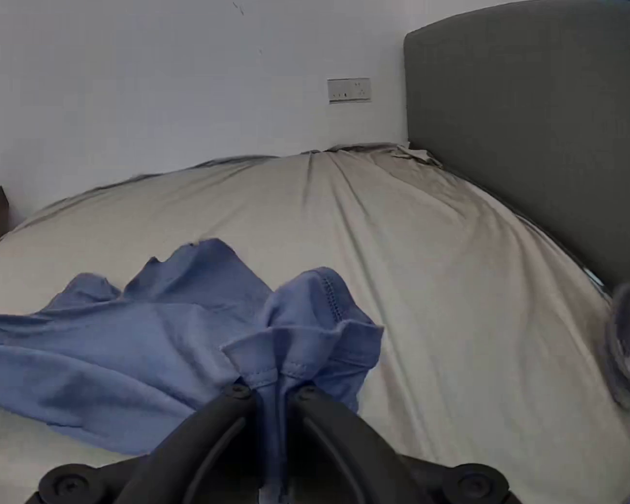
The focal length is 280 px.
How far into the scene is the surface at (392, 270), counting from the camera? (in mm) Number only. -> 412
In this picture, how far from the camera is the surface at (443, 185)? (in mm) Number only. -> 714
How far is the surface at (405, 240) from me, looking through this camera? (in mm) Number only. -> 485
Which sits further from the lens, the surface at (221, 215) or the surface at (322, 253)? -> surface at (221, 215)
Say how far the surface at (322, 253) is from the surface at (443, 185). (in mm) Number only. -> 468
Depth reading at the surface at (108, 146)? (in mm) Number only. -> 983
